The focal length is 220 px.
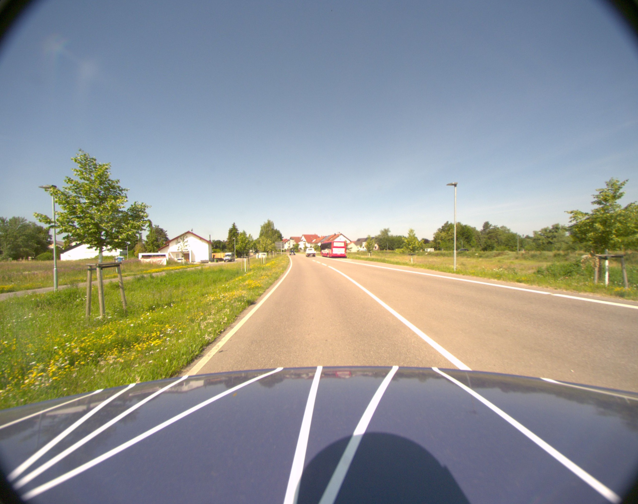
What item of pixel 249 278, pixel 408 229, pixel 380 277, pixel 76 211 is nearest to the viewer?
pixel 76 211

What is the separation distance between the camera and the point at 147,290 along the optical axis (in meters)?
13.0

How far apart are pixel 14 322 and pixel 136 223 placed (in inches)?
199

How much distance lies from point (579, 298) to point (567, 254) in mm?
55451

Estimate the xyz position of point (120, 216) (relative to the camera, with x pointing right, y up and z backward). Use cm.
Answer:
(-545, 102, -612)

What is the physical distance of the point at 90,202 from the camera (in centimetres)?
579

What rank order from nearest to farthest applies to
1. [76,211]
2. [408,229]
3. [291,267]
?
[76,211], [291,267], [408,229]

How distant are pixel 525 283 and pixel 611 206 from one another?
3.66m

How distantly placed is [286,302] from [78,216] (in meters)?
5.77

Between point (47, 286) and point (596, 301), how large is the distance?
27483 millimetres

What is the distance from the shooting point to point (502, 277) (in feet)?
32.0

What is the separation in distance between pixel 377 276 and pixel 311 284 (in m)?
4.10

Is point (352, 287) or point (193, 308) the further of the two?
point (352, 287)

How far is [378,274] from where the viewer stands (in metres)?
13.8

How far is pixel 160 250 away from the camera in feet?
199

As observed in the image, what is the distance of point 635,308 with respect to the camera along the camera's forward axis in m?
5.41

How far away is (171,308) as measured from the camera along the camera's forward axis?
26.8ft

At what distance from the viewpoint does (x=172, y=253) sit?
57.7 meters

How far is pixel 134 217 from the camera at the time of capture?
6.56 meters

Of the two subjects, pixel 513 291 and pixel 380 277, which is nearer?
pixel 513 291

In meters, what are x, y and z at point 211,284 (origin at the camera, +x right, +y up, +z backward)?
(-7.49, -2.03, -15.44)

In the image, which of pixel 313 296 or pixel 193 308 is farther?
pixel 313 296

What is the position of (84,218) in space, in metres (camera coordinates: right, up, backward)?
(-5.86, 0.90, -5.57)
